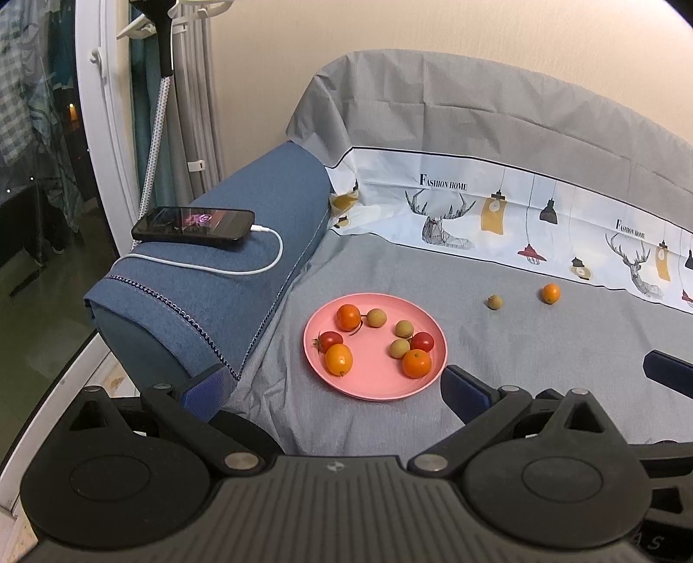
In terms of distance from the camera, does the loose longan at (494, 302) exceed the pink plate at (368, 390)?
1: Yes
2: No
1
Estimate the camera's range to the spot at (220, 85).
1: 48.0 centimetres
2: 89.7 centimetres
2
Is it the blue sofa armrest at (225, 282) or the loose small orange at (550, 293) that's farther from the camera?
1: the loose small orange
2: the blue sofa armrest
1
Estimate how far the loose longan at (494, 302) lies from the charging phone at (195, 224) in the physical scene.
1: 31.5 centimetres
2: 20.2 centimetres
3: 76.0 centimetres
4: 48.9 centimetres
4
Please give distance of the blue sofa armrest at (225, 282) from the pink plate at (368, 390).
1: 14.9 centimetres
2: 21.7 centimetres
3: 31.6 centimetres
2
